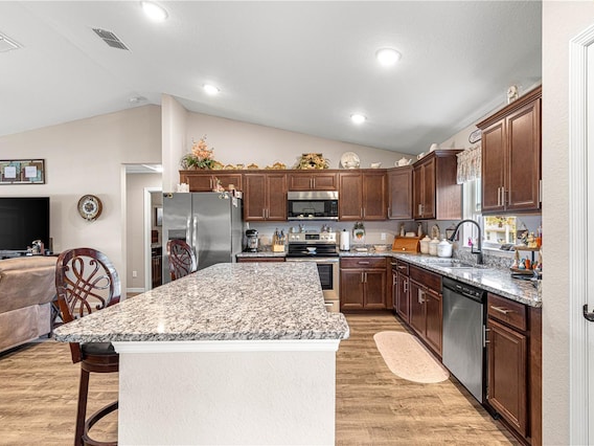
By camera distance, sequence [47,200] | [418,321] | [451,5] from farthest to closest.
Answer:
[47,200] → [418,321] → [451,5]

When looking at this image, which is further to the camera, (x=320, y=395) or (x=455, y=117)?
(x=455, y=117)

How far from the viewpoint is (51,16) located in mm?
3171

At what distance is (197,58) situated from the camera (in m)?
3.37

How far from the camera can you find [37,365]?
307 centimetres

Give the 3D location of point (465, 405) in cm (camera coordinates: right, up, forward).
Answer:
(125, -135, 225)

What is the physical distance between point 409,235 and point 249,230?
2606 mm

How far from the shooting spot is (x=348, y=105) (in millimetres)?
3744

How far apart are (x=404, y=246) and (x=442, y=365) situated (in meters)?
2.26

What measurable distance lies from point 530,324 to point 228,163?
4.69 m

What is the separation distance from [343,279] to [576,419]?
330cm

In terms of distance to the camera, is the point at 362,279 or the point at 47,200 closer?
the point at 362,279

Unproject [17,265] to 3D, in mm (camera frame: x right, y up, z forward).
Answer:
(-2736, -415, 3155)

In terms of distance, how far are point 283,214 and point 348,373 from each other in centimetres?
276

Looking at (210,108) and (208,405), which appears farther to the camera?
(210,108)

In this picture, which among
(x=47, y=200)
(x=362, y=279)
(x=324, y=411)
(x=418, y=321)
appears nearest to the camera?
(x=324, y=411)

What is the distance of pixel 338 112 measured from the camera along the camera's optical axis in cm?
404

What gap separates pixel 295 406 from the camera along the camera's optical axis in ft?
3.45

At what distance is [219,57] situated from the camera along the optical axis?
324 centimetres

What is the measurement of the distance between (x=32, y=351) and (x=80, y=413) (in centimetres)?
251

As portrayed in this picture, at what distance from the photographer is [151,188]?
260 inches

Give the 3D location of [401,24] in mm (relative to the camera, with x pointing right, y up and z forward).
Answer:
(735, 1395, 2161)

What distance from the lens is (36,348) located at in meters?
3.54
